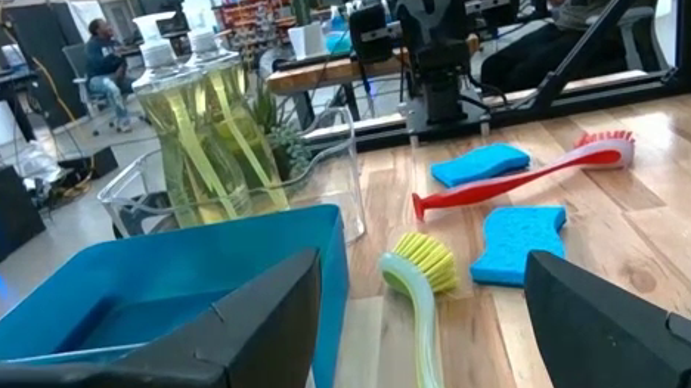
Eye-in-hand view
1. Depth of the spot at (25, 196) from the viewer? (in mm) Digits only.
3457
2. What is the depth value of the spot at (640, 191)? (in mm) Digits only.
460
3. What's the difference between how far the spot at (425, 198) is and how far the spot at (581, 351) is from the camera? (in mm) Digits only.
445
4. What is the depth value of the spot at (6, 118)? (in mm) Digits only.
3851
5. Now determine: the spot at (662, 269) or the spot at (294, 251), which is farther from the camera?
spot at (294, 251)
